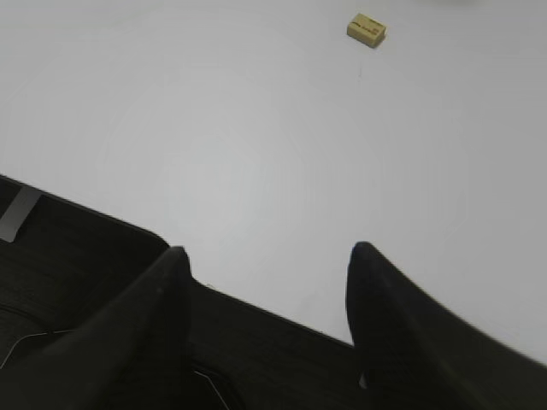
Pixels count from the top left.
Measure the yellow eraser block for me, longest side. approx. 1.3in
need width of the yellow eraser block approx. 0.9in
